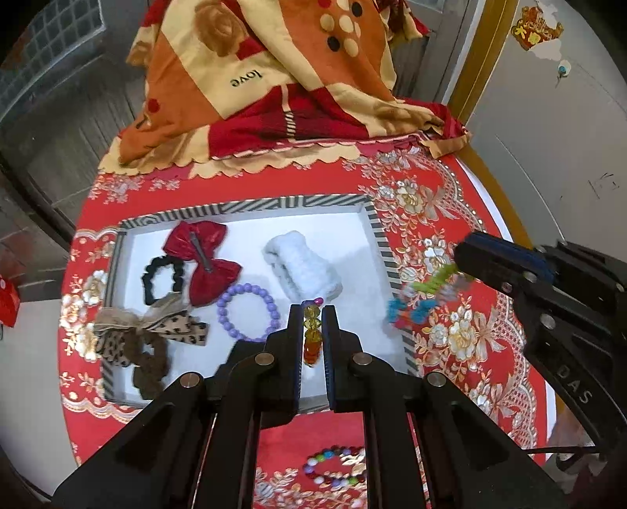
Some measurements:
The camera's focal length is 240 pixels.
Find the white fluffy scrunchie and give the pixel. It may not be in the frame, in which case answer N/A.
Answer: (302, 270)
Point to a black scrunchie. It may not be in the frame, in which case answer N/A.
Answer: (161, 280)
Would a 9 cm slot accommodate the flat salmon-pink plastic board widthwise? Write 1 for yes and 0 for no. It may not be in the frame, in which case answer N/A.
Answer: N/A
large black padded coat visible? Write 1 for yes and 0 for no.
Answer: 0
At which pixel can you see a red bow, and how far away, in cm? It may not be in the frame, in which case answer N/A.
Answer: (202, 266), 25.0 cm
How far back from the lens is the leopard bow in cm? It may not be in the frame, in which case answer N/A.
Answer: 20.4 cm.
